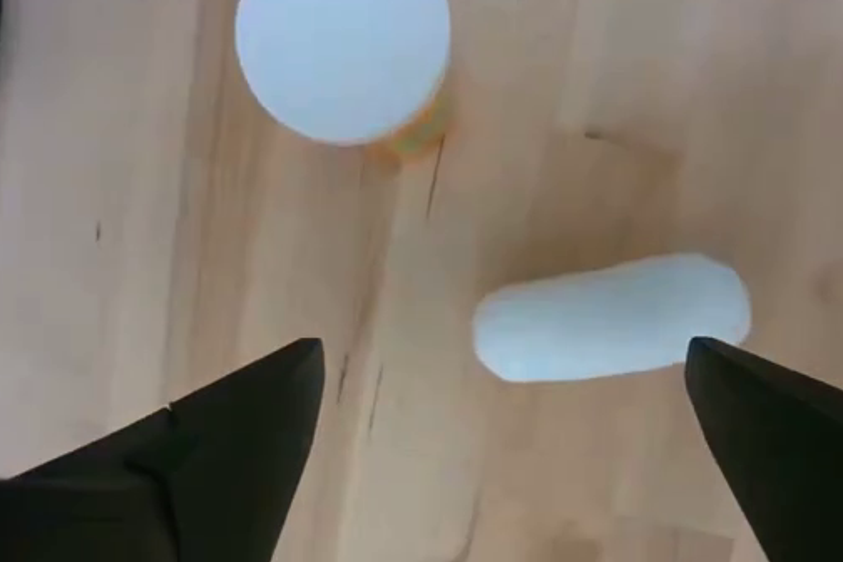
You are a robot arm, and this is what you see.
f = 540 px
To make space for a caption beside the small white oblong bottle at pixel [609, 318], away from the white round cap at pixel [343, 52], should the image be padded on the right or left edge? right
If the white round cap at pixel [343, 52] were moved halfway toward the small white oblong bottle at pixel [609, 318], would it then be right of the small white oblong bottle at pixel [609, 318] in the camera's view? no
